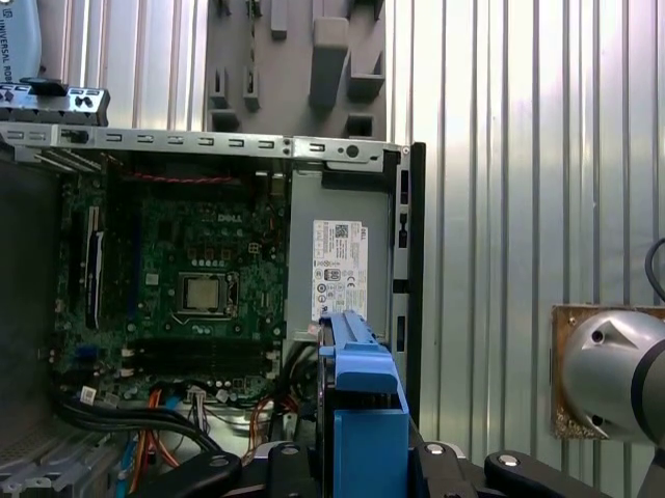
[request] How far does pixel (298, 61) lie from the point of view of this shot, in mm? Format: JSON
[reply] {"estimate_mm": 474}
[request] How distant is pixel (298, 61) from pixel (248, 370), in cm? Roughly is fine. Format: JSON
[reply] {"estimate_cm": 35}
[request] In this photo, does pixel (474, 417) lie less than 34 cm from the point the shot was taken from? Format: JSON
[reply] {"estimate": false}
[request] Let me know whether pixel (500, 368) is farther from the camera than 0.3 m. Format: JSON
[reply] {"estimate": true}
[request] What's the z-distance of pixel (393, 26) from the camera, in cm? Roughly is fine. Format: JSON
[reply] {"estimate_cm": 50}
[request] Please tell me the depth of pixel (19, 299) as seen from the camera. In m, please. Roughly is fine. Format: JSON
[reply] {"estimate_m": 0.38}
